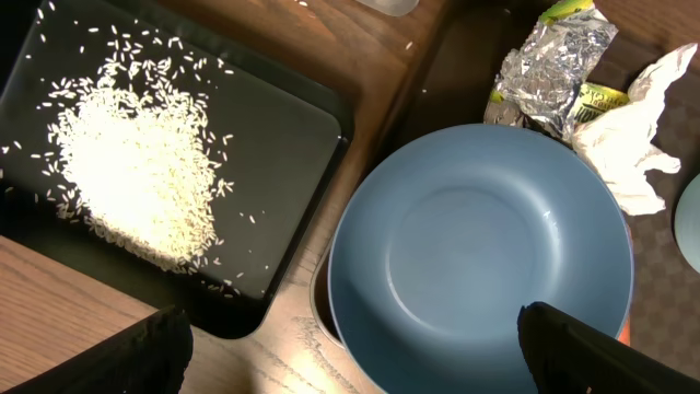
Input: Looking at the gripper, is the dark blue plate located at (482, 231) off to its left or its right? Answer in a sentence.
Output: To line up with the dark blue plate located at (482, 231), the gripper must shift right.
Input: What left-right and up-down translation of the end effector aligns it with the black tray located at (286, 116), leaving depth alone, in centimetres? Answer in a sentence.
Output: Pointing the fingers straight at the black tray calls for a shift of 5.1 centimetres to the left and 0.9 centimetres up.
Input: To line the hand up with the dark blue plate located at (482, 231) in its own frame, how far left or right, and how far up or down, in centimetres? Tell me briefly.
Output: Go 10.2 centimetres to the right and 7.3 centimetres down.
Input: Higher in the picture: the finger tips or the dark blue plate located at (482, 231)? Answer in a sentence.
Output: The dark blue plate located at (482, 231) is higher in the picture.
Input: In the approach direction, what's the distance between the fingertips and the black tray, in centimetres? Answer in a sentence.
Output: Counting only the direction the gripper points, the black tray is ahead of the jaw tips by 20.0 centimetres.
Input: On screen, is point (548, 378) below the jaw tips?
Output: Yes.
